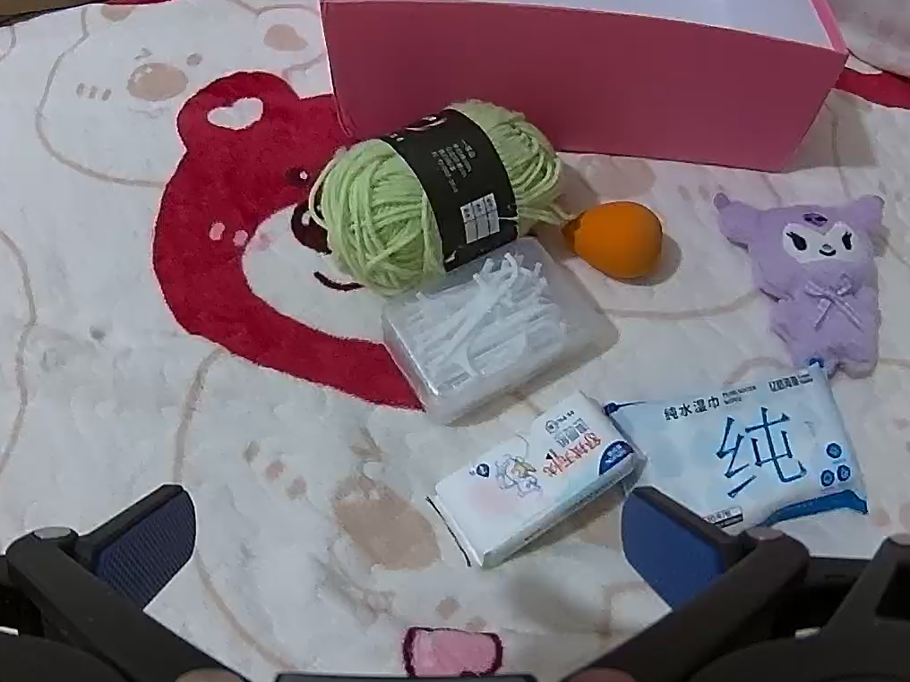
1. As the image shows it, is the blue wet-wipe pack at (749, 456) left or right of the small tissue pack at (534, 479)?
right
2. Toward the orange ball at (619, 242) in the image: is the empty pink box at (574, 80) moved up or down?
down
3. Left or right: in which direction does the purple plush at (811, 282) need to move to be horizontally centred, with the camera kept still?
left
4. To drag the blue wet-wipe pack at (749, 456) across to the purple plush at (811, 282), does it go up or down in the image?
up
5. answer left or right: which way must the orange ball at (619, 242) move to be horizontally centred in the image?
left
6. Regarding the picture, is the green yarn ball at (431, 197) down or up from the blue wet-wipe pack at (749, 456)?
up
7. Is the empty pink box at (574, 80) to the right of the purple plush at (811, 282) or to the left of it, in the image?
left
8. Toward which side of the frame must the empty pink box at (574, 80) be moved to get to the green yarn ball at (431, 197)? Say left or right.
left
